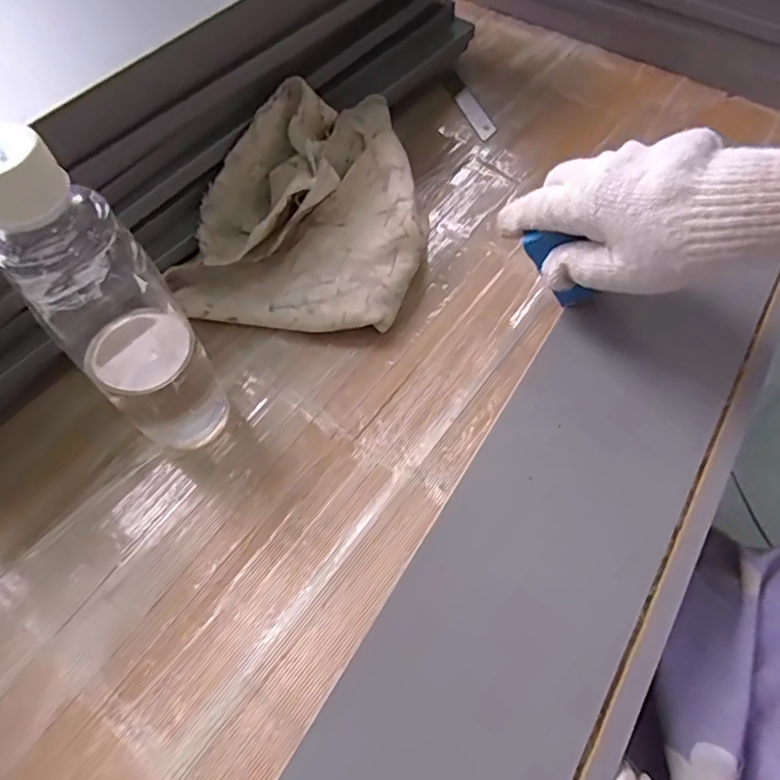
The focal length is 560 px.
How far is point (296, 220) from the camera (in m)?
0.36
